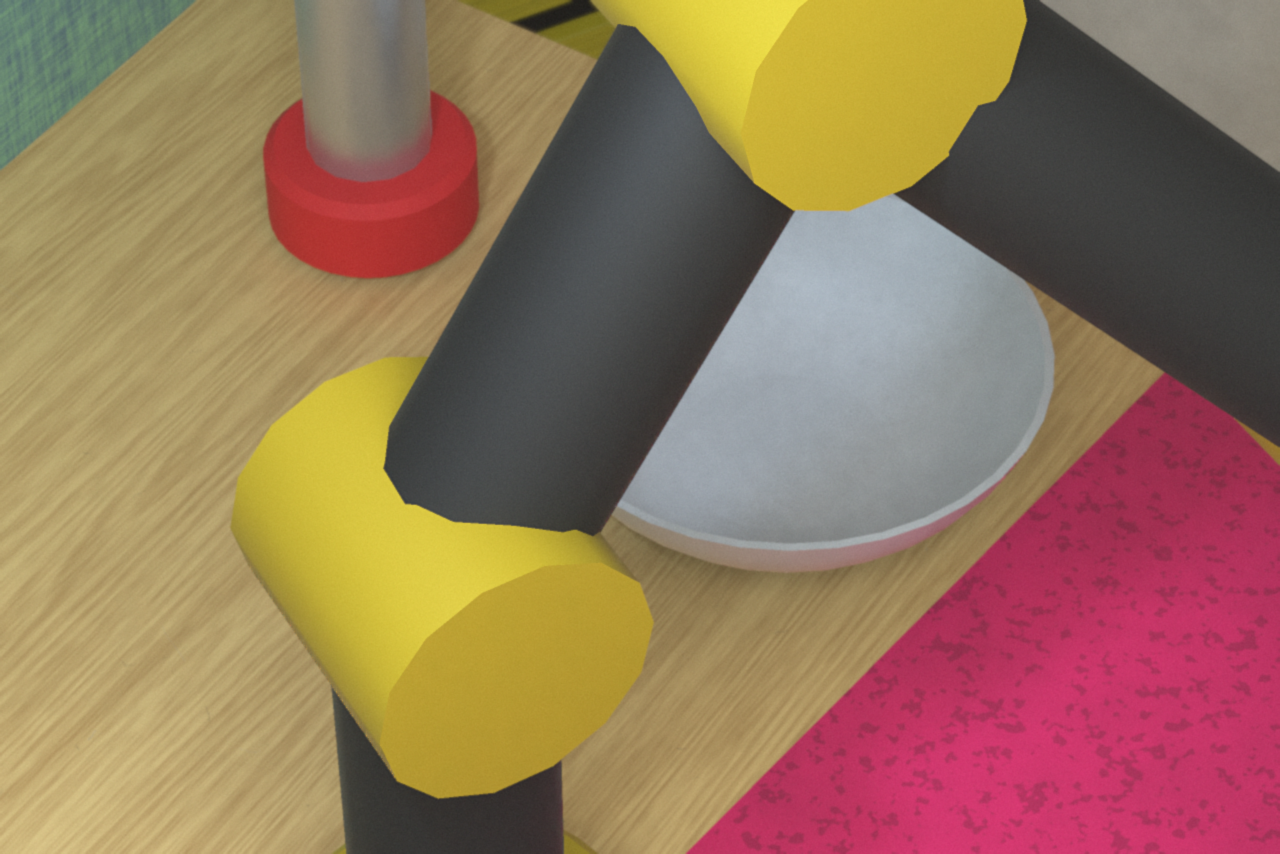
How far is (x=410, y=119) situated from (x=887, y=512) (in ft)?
0.714

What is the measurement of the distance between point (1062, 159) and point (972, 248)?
362 millimetres

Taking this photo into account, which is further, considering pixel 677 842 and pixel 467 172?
pixel 467 172

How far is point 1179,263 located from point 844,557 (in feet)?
0.877

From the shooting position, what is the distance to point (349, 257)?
1.375 metres

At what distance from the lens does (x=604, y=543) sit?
3.306 feet

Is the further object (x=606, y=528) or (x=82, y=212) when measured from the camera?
(x=82, y=212)

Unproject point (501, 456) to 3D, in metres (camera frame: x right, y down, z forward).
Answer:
(-0.034, 0.007, 0.979)

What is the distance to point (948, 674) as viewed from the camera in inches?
49.37

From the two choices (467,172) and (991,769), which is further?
(467,172)

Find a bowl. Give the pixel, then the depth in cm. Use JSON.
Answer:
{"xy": [849, 399], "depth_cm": 133.8}

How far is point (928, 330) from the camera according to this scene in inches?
52.75

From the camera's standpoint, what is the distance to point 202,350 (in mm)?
1362

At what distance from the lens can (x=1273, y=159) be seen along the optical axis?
173.0cm

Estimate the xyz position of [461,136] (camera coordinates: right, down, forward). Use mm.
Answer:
(-63, -102, 1387)

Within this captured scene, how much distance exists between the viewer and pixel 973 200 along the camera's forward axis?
3.183ft

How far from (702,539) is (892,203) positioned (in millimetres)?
171

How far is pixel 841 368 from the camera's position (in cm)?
134.7
